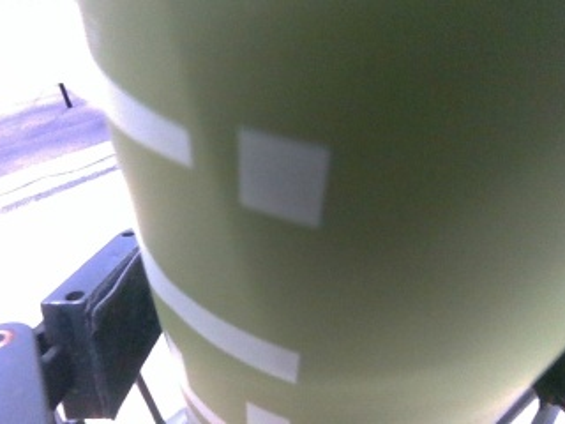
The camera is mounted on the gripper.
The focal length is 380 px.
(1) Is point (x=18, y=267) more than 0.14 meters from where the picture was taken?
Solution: yes
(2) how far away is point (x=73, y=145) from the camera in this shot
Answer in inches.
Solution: 65.7 inches from the camera.
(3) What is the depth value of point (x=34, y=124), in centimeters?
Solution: About 181.2 centimeters from the camera.
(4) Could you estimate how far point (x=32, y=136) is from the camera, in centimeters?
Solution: I'd say 172.4 centimeters.
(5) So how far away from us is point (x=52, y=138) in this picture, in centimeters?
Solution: 171.8 centimeters.
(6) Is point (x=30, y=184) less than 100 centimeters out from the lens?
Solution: no
